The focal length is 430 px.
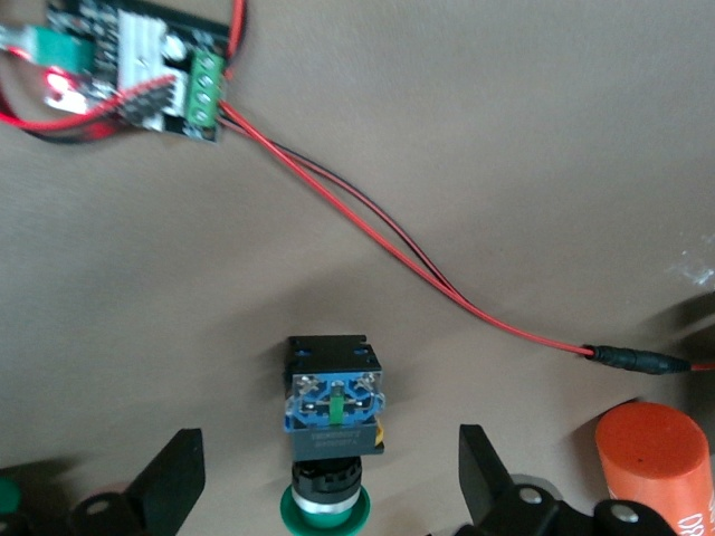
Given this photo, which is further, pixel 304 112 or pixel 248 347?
pixel 248 347

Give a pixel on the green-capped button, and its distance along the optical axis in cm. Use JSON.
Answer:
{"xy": [332, 448], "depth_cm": 16.5}

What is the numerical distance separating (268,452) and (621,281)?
0.181 m

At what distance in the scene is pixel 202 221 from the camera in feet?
0.507

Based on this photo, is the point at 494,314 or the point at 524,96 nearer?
the point at 524,96

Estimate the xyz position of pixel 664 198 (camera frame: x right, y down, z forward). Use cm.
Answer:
(13.4, -3.3, 19.0)

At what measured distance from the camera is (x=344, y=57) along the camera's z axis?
146 millimetres

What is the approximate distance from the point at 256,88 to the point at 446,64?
2.64 inches

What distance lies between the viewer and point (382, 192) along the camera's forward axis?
0.164 metres

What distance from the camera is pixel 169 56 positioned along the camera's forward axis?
0.413 ft

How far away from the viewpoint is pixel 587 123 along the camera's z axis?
0.561 feet

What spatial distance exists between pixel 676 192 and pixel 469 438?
14.7 cm

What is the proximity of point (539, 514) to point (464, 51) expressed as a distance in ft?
0.474

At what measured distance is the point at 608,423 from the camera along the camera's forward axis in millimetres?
222

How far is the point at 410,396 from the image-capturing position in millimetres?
200

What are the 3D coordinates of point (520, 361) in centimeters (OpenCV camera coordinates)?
(7.6, 4.2, 20.5)

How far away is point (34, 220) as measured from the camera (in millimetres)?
143

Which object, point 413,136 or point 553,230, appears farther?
point 553,230
